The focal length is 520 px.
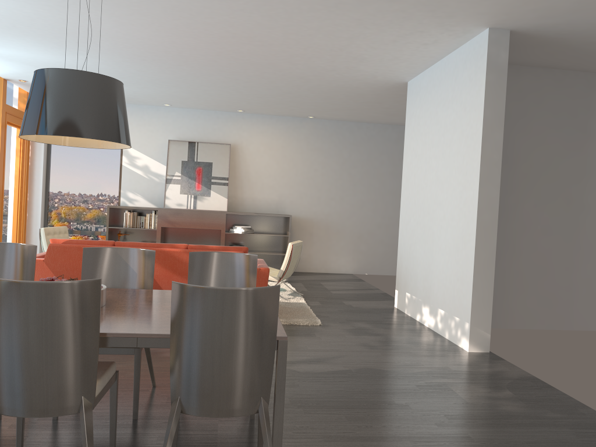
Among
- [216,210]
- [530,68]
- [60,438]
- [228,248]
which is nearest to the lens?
[60,438]

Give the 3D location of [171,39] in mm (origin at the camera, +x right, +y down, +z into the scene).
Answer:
(-1433, -2044, 5870)

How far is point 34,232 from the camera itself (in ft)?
32.0

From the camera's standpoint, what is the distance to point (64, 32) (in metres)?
5.85

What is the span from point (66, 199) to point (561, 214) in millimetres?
8561

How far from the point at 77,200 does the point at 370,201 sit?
230 inches

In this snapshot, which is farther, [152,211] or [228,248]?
[152,211]

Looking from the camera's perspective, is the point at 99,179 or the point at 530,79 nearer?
the point at 530,79

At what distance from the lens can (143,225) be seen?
9616 mm

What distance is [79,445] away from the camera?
8.91ft

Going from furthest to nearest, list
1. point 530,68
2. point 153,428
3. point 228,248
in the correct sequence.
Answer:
point 530,68 > point 228,248 > point 153,428

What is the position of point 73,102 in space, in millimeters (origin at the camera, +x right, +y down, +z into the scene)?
(-1124, -581, 2579)

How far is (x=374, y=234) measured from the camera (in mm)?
10783

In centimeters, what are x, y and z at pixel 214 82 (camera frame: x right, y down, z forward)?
(-127, -208, 785)

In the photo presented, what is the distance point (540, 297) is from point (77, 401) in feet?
18.4

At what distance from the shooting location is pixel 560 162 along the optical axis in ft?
20.5

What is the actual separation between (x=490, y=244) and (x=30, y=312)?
4191 millimetres

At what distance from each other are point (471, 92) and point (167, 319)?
401 centimetres

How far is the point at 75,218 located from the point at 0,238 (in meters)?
1.61

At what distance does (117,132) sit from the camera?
8.92 ft

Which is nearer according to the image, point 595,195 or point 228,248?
point 228,248

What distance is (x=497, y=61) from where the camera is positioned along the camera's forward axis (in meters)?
4.99

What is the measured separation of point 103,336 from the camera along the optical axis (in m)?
2.30
